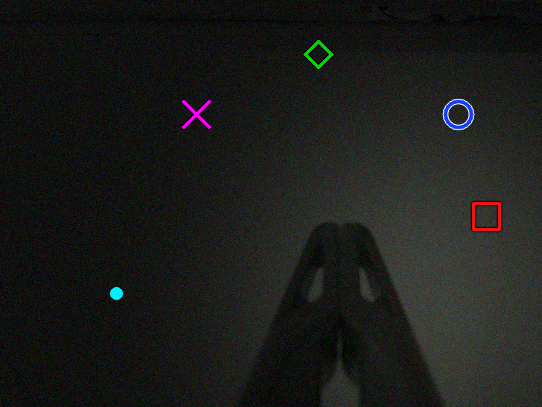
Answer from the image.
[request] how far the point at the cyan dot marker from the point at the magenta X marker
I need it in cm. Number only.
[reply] 43.4
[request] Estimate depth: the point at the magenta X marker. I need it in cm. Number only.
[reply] 74.5
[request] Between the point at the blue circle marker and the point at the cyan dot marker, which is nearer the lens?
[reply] point at the blue circle marker
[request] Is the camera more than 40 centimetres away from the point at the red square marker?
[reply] yes
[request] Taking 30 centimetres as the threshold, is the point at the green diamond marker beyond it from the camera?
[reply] yes
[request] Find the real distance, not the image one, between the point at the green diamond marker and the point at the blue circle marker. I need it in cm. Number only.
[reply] 21.6
